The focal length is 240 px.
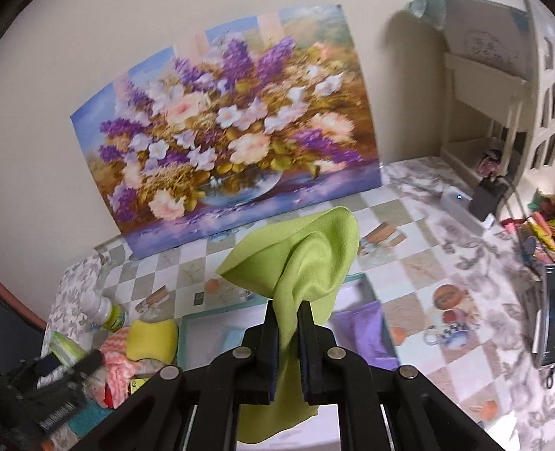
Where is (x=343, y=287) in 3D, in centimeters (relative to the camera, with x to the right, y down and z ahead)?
(9.7, 8.9, 32.6)

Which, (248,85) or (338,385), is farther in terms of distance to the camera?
(248,85)

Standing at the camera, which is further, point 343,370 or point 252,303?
point 252,303

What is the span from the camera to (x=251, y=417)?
96mm

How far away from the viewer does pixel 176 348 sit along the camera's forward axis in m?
0.318

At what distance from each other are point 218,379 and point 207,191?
16.53 inches

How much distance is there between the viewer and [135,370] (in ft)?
0.944

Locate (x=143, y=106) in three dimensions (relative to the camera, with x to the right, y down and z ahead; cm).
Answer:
(-25.5, -23.1, 35.4)

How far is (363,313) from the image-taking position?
263 millimetres

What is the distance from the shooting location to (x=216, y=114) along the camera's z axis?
379 millimetres

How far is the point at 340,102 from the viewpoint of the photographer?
380 mm

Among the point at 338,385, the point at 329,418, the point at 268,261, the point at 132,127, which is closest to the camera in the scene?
the point at 338,385

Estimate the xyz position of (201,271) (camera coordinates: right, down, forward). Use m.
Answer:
(-0.148, 0.087, 0.431)

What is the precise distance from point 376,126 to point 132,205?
0.581 metres

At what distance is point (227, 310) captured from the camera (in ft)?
1.102

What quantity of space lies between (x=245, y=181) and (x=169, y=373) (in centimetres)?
40.6

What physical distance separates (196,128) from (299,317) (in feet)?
1.297

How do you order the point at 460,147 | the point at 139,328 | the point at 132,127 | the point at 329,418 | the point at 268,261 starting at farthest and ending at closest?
the point at 460,147 > the point at 132,127 > the point at 139,328 > the point at 329,418 > the point at 268,261

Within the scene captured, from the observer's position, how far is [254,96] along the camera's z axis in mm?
370

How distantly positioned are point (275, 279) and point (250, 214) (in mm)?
371

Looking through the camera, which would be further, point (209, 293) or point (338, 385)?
point (209, 293)

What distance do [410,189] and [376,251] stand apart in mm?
183

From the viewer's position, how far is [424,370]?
0.708ft
